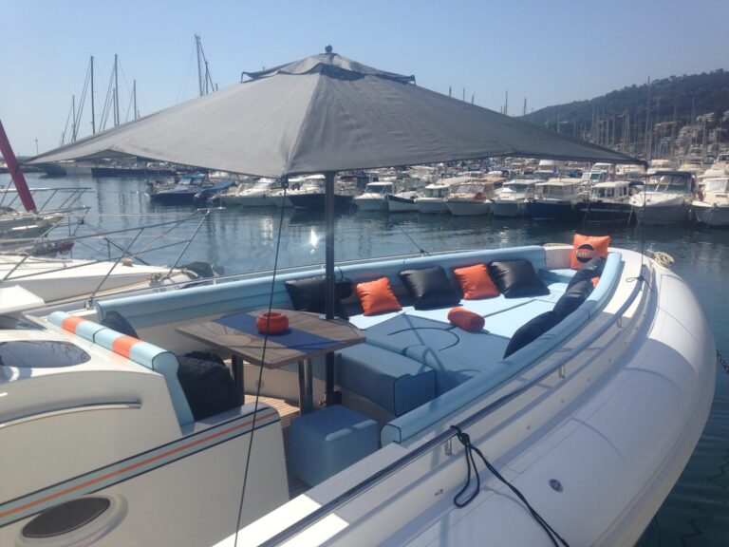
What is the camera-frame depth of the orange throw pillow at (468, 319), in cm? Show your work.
Edges: (447, 313), (484, 327)
Actual size parallel to the image plane ≈ 31.5 cm
Apparent size = √((484 - 447)² + (327 - 313)²) = 40 px
Focal length ≈ 540 px
Depth = focal length · actual size / apparent size = 540 · 31.5 / 40 = 425.2 cm
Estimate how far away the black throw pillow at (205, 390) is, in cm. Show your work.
Edges: (195, 352), (220, 414)
Actual size parallel to the image plane ≈ 31.0 cm
Apparent size = √((220 - 195)² + (414 - 352)²) = 67 px
Depth = focal length · actual size / apparent size = 540 · 31.0 / 67 = 249.9 cm
